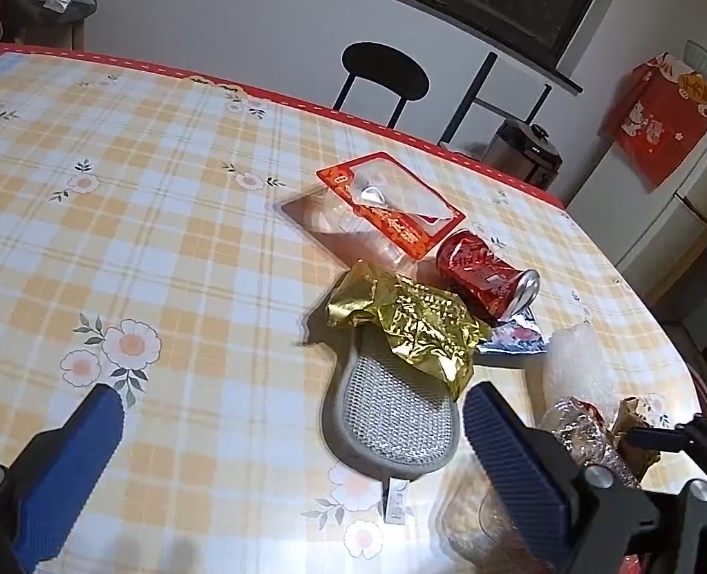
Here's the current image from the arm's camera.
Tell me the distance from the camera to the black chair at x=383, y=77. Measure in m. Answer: 1.057 meters.
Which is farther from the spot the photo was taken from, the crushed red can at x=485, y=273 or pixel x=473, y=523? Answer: The crushed red can at x=485, y=273.
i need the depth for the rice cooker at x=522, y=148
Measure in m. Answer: 1.355 meters.
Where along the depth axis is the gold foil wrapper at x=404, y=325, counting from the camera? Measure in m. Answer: 0.312 meters.
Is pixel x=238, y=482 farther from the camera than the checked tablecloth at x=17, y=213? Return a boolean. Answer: False
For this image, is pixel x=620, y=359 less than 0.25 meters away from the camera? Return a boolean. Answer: False
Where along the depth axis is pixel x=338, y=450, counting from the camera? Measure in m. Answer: 0.269 meters.
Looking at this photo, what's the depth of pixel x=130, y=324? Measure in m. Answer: 0.260 meters.
